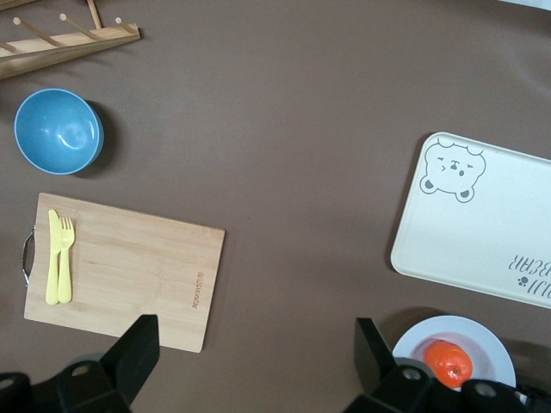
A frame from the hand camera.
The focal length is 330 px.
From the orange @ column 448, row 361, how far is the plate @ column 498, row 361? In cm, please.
11.0cm

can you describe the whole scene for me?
it's a brownish-grey tabletop with kitchen things spread out on it. on the left there's a blue bowl, part of a wooden pegged rack, and a cutting board with a yellow knife and fork on it. on the right are a white tray with a bear drawing and a white plate holding a round orange-red item, with black gripper parts along the bottom edge.

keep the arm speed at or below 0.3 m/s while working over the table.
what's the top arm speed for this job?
0.3 m/s

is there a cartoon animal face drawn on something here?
yes, there is

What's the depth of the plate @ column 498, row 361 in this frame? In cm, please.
62.9cm

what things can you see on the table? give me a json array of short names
["blue bowl", "wooden cutting board", "yellow knife", "yellow fork", "white tray", "white plate", "round orange-red item", "wooden rack with pegs"]

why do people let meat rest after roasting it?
resting helps the meat hold on to its juices when you slice it.

